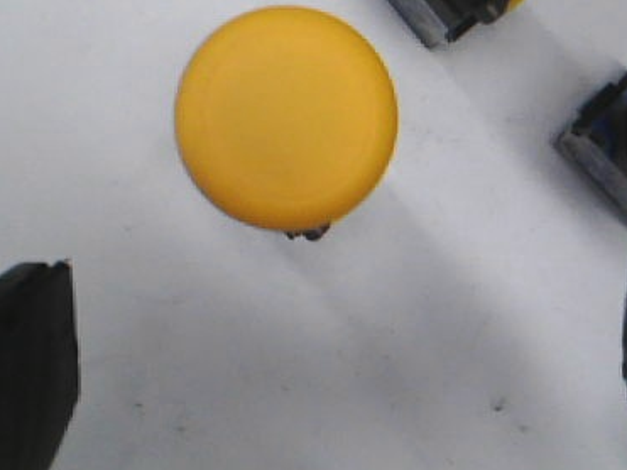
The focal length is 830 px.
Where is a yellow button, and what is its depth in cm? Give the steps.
Position in the image: (286, 100)
Edges: (286, 7), (286, 230)
Size in pixels = 230 - 7 = 223 px
Real size ≈ 3.8 cm
Depth = focal length * real size / size in pixels = 830 * 3.8 / 223 = 14.1 cm
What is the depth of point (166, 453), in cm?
20.1
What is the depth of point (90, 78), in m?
0.211
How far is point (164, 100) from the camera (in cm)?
21.2
